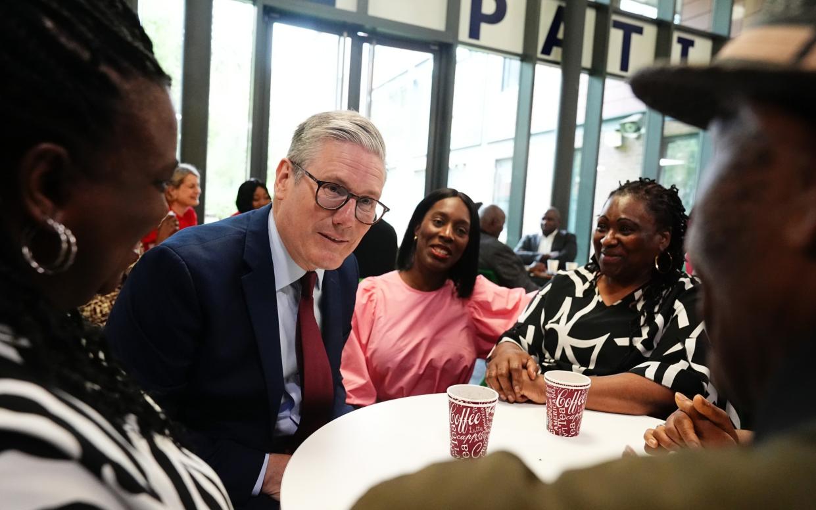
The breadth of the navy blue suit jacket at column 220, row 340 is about 50.2 centimeters.
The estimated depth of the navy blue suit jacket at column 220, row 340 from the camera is 117.4 centimeters.
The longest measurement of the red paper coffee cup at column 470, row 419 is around 11.2 centimeters.
